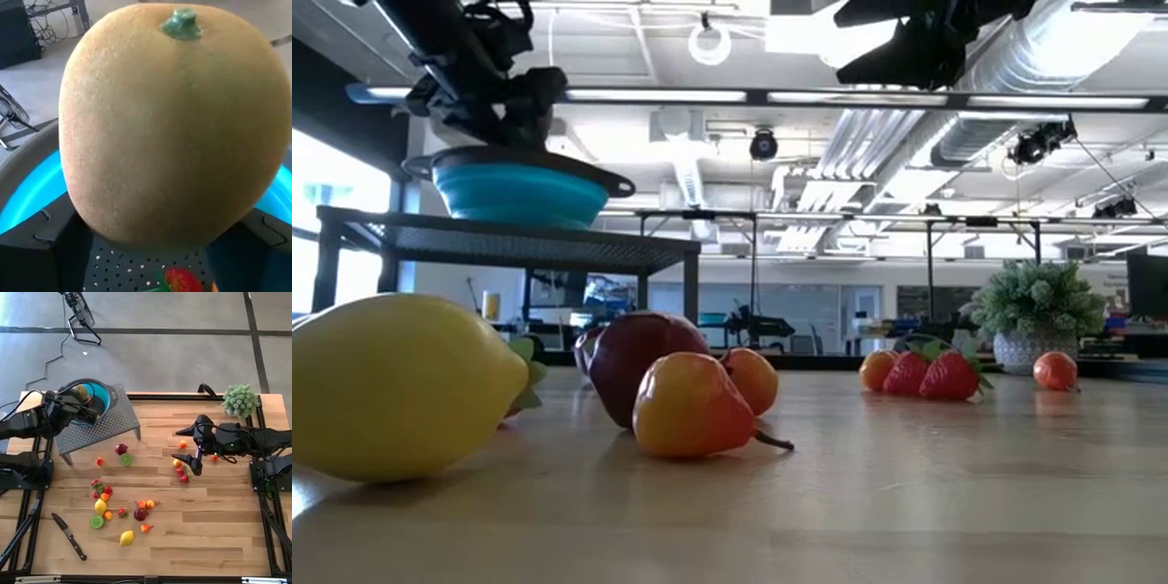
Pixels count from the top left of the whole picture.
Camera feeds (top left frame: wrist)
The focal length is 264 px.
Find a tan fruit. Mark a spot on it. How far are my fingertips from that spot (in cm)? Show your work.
Where the fingertips would meet: pixel (142, 193), depth ≈ 11.0 cm
Tan fruit: pixel (174, 122), depth ≈ 5.7 cm
Ahead = object depth - fingertip depth = 5.7 - 11.0 = -5.3 cm
Right of the fingertips ≈ 0.2 cm
Down from the fingertips ≈ -2.5 cm
Total distance = √(ahead² + right² + down²) = √((-5.3)² + 0.2² + (-2.5)²) = 5.9 cm
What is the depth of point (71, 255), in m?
0.074
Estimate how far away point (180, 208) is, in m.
0.063
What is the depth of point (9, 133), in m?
1.822
